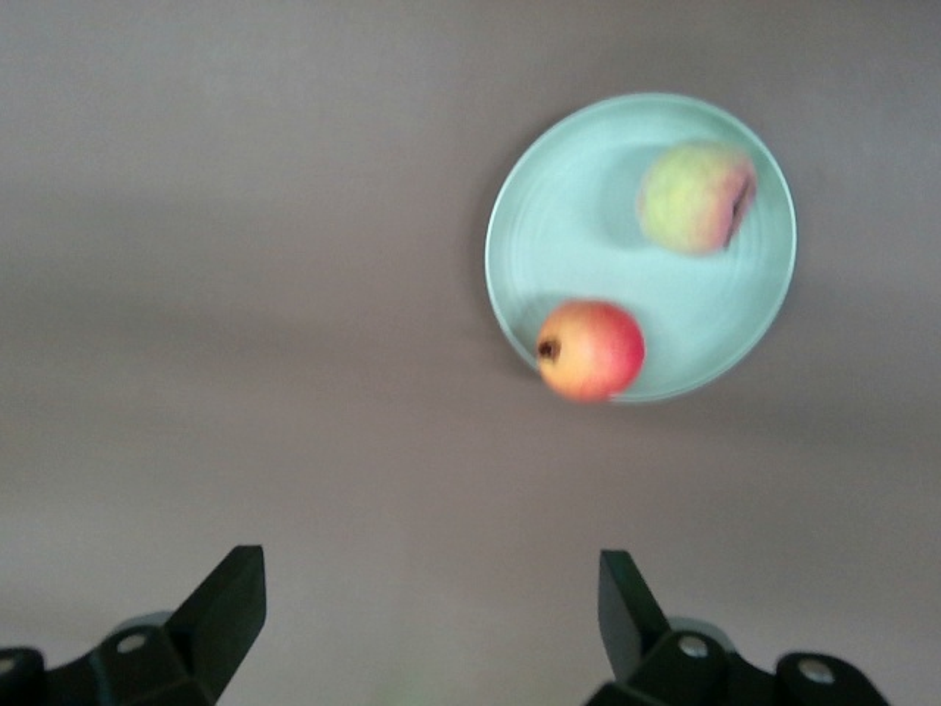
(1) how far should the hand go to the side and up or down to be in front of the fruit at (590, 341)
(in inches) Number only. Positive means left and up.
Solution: [-3.8, 1.6]
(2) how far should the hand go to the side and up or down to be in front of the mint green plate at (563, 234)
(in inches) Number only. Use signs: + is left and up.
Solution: [-3.3, 4.7]
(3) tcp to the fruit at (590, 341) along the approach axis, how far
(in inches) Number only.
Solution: 9.9
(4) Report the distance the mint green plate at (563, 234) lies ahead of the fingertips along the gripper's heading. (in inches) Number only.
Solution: 11.5
